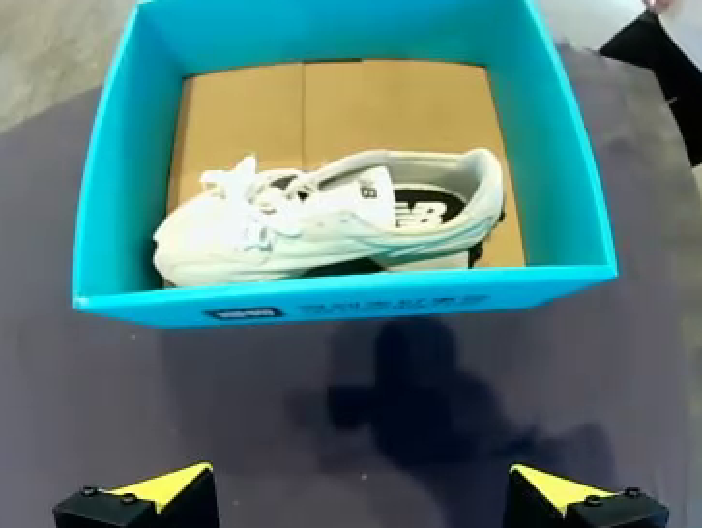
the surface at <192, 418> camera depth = 13.5 inches
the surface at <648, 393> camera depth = 13.6 inches
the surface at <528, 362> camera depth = 14.0 inches
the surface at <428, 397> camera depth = 13.7 inches
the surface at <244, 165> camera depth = 11.3 inches
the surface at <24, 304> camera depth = 14.5 inches
